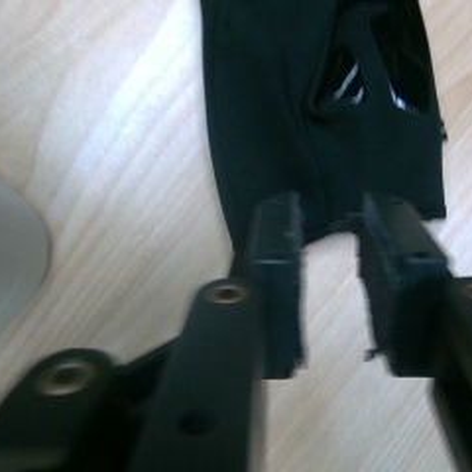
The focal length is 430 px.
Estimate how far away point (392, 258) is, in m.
0.083
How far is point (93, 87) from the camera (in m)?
0.181
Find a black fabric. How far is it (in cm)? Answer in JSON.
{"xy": [325, 122], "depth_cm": 18.0}
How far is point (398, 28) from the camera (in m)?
0.191
